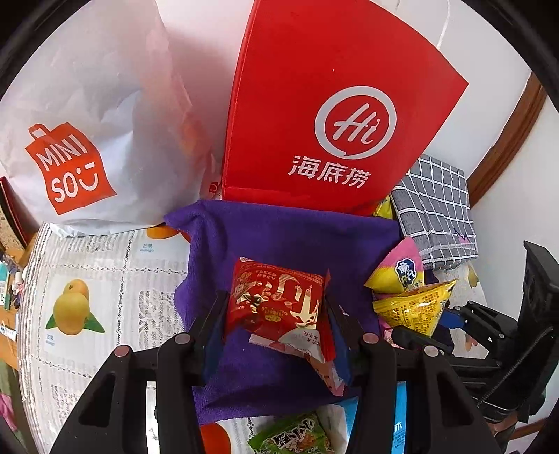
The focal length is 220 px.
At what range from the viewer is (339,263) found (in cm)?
26.6

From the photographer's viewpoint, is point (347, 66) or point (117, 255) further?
point (117, 255)

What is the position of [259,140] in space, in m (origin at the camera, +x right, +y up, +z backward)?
(-0.015, 0.092, -0.178)

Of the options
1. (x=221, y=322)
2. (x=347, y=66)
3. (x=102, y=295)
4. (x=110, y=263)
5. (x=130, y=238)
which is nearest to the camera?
(x=221, y=322)

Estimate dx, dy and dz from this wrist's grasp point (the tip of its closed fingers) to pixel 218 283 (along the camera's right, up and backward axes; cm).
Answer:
(-5.8, -0.7, -8.0)

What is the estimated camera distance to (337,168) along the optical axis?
0.712ft

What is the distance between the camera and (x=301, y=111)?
155 mm

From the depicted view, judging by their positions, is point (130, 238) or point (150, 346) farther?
point (130, 238)

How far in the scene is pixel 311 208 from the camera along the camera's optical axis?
0.269 metres

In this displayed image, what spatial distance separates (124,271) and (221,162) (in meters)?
0.211

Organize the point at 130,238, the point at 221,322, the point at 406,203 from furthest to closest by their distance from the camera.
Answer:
the point at 406,203
the point at 130,238
the point at 221,322

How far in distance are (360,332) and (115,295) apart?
0.735ft

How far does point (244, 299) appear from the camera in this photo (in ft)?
0.314

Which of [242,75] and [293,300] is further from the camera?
[242,75]

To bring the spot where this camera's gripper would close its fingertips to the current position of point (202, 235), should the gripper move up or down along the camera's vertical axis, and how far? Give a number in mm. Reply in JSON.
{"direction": "up", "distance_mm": 42}

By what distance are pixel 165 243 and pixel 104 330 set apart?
0.122 metres

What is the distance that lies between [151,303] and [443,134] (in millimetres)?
581

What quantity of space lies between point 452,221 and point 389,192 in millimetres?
241

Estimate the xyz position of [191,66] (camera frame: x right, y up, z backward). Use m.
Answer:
(-0.105, 0.220, -0.185)

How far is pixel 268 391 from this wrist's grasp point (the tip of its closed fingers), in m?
0.103

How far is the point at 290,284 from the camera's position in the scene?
103 millimetres

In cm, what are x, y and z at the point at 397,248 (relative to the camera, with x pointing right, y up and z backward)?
(15.9, -0.7, -24.9)

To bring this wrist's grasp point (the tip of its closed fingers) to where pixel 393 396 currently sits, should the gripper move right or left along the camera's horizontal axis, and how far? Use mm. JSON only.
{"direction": "right", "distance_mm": 35}

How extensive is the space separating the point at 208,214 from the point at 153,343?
0.142 metres

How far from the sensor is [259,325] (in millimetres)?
94

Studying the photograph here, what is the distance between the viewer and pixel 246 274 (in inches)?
4.23

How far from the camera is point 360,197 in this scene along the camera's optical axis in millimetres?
260
